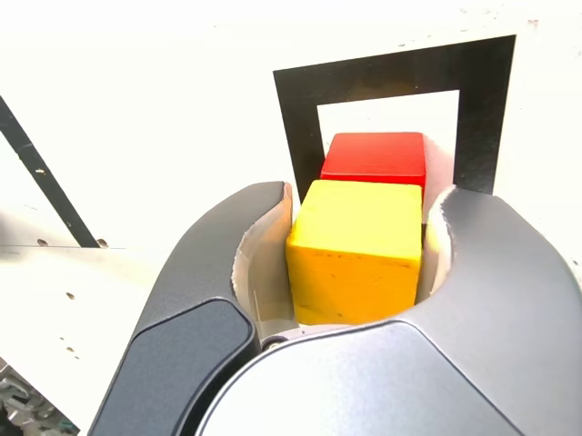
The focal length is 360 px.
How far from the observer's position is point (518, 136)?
0.15 metres

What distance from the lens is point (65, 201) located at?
253 millimetres

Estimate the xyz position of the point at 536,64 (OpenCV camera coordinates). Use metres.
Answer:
(0.096, -0.060, 0.136)

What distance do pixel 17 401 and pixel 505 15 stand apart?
3551 millimetres

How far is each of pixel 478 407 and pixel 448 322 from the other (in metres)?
0.01

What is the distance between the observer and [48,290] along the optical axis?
33.8 centimetres

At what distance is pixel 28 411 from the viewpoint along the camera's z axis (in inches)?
105.92

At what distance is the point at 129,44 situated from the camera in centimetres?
17.2

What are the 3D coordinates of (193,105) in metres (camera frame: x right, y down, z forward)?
(-0.049, -0.058, 0.183)

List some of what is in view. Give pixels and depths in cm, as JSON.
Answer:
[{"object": "red cube", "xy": [375, 156], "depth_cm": 14.8}, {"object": "yellow cube", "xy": [354, 250], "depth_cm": 9.9}]

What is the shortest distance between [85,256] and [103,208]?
0.220 feet

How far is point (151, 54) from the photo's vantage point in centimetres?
17.2

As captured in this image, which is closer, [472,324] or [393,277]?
[472,324]

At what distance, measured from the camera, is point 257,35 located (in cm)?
15.5

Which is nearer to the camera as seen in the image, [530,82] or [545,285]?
[545,285]

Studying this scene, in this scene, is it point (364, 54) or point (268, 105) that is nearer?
point (364, 54)

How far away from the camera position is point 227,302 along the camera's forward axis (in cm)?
7.3

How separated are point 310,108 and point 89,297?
0.28 m
